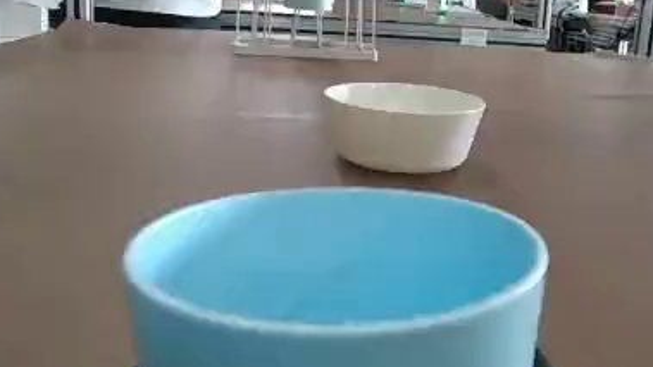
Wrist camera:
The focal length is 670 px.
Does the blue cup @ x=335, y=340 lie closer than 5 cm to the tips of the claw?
no

